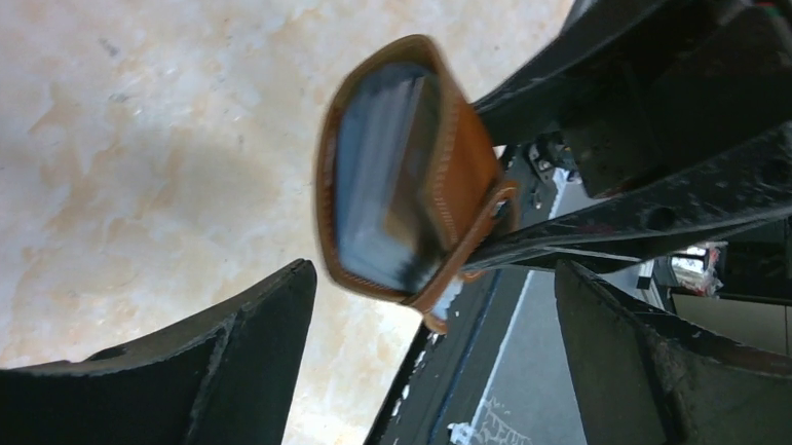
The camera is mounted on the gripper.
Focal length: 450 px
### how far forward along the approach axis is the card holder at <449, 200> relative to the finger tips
8 millimeters in the pointing direction.

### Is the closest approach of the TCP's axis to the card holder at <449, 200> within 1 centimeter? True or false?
False.

